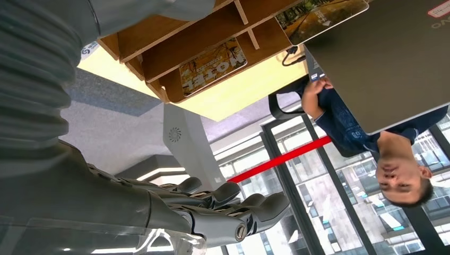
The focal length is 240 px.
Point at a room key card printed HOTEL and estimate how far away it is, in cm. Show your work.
Position in the image: (224, 59)
Edges: (181, 82), (241, 50)
Span in the image = √((241 - 181)² + (82 - 50)²) = 68 px
Actual span ≈ 5.5 cm
Distance from the camera = focal length · actual span / span in the image = 240 · 5.5 / 68 = 19.4 cm
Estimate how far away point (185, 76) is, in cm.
19.6
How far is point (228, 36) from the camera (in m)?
0.193
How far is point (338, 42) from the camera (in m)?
0.429
